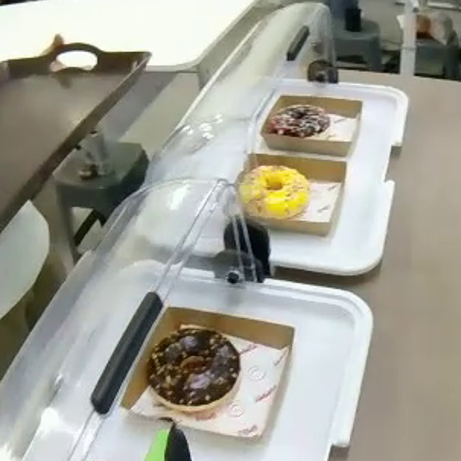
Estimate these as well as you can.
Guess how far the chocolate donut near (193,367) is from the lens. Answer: Estimated at 52.1 cm.
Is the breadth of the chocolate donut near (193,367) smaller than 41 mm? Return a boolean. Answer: false
